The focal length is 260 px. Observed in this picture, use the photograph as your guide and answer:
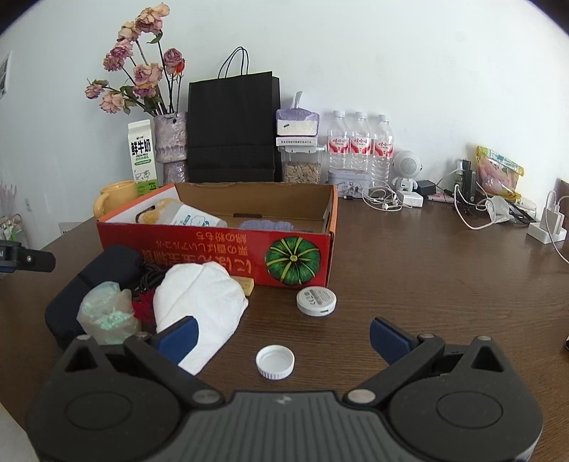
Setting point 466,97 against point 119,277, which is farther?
point 466,97

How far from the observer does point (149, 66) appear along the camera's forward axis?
488 mm

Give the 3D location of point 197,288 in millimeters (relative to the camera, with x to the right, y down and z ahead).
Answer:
(-77, 28, 223)

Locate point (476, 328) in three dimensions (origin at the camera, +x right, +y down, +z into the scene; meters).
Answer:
(0.208, 0.078, 0.224)

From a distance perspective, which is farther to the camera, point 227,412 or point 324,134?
point 324,134

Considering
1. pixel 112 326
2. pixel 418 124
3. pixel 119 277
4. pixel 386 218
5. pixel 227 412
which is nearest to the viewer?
pixel 227 412

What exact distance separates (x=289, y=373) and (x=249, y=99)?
0.644m

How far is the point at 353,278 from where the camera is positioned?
0.322 m

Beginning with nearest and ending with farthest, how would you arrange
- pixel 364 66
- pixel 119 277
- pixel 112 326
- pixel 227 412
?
pixel 227 412
pixel 112 326
pixel 119 277
pixel 364 66

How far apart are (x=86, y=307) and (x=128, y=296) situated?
44 millimetres

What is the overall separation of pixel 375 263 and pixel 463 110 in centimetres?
66.3

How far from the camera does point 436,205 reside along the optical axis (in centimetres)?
62.6

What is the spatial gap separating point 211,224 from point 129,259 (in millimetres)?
110

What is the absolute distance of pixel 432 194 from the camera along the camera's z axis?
67.4 cm

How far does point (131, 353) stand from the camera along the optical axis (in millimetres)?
72

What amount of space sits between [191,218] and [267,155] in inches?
15.78

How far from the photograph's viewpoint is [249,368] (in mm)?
200

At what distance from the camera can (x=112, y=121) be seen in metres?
0.767

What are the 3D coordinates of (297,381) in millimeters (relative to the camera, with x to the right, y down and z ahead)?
(10, 97, 188)

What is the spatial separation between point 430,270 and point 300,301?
0.667 feet

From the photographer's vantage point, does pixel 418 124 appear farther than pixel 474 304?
Yes

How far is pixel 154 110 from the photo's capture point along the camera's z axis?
631mm

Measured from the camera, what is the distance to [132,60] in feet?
2.055
